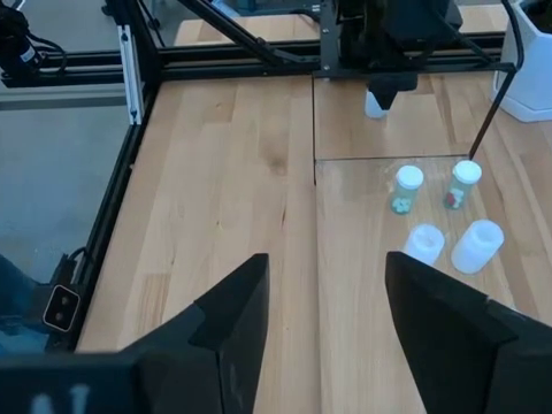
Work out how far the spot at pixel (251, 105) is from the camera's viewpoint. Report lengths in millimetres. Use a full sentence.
In camera coordinates, the spot at pixel (251, 105) has a depth of 628 millimetres.
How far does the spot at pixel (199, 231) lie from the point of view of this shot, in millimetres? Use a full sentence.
The spot at pixel (199, 231) sits 502 millimetres from the camera.
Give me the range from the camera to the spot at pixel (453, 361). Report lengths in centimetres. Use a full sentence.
Measured from the camera, the spot at pixel (453, 361) is 7.2 centimetres away.
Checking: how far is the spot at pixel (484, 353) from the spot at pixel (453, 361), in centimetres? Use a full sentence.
The spot at pixel (484, 353) and the spot at pixel (453, 361) are 1.2 centimetres apart.
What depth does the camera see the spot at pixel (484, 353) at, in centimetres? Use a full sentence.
From where the picture was taken, the spot at pixel (484, 353) is about 6.2 centimetres away.
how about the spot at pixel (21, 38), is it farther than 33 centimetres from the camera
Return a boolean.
True
